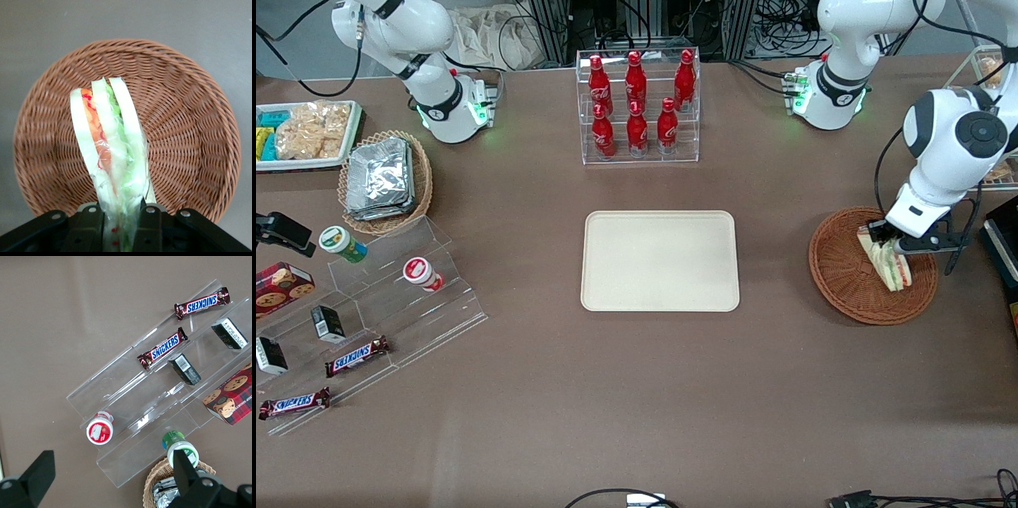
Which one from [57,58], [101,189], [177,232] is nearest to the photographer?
[177,232]

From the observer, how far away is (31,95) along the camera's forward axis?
0.27m

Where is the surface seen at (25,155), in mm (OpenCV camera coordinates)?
(-136, 40, 285)

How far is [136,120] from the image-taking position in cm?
15.6

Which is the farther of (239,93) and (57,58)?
(57,58)

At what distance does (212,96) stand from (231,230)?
22.1 cm

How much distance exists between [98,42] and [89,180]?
19.4 centimetres

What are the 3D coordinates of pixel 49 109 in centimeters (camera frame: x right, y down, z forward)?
(-10.6, -2.3, 29.2)

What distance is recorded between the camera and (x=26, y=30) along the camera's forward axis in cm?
32.1

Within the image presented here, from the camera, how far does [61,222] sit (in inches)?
4.34

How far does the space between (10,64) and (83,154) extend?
26.3 cm

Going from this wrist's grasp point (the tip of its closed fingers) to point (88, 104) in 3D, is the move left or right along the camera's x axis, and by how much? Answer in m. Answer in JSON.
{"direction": "left", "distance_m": 0.029}

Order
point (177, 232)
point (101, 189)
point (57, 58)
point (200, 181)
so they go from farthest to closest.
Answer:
point (57, 58) > point (200, 181) > point (101, 189) > point (177, 232)

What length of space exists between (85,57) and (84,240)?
219 mm

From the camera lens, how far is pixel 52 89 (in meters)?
0.28

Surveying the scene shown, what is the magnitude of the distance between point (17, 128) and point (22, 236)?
0.680ft

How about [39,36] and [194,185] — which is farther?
[39,36]

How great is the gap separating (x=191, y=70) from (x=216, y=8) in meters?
0.12

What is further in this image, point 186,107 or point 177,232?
point 186,107

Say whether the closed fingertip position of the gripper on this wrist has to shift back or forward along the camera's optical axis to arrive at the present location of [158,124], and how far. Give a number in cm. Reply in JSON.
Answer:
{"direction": "forward", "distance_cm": 12.5}

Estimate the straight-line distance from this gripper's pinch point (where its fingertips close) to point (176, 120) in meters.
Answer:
0.15

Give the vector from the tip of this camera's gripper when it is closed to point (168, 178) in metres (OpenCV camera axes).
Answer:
(0.064, 0.022, 0.132)

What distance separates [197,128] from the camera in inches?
11.25

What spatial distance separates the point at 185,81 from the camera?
0.835 ft

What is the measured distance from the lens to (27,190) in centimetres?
28.2

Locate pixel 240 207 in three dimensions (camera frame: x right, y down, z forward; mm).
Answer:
(178, 126, 301)

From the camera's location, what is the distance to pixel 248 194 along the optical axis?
298mm
